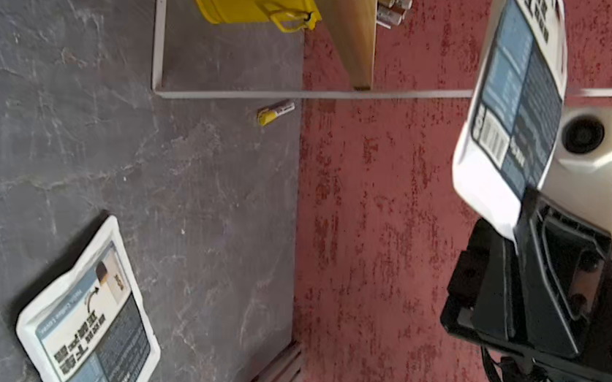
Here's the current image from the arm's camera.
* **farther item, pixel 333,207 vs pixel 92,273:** pixel 333,207
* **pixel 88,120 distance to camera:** 30.1 cm
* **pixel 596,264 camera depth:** 24.8 cm
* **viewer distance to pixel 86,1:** 29.8 cm
